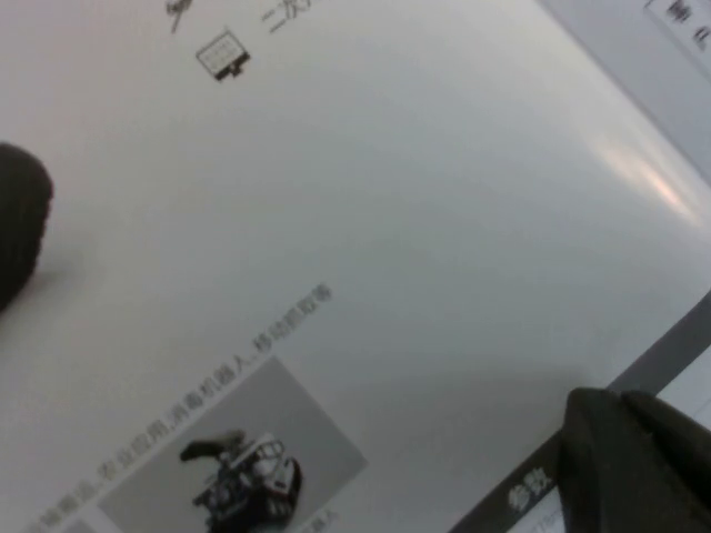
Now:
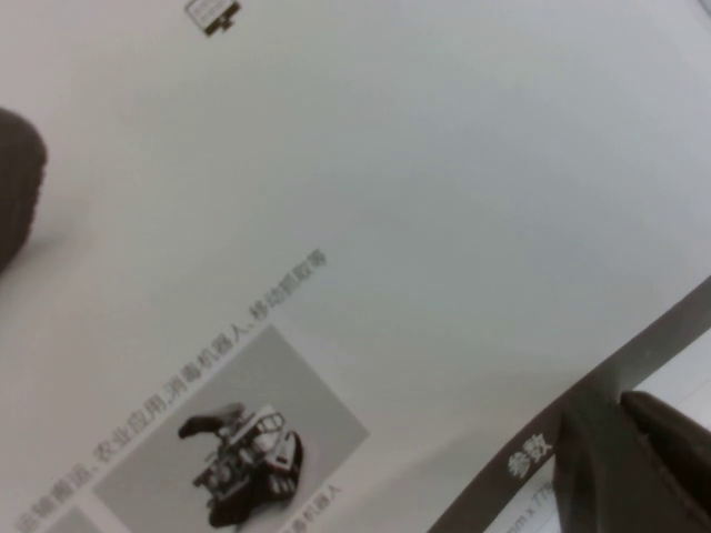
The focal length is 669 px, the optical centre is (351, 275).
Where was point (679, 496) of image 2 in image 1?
on the gripper
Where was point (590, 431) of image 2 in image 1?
on the gripper
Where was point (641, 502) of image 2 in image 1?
on the gripper
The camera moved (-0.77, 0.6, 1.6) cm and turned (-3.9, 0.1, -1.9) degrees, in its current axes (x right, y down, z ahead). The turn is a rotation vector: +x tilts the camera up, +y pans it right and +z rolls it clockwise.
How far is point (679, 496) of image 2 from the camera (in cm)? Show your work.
Match in image 1: it moves with the camera, so can't triangulate
Depth ≈ 7.9 cm
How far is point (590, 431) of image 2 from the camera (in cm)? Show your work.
Match in image 1: it moves with the camera, so can't triangulate
Depth ≈ 9.6 cm
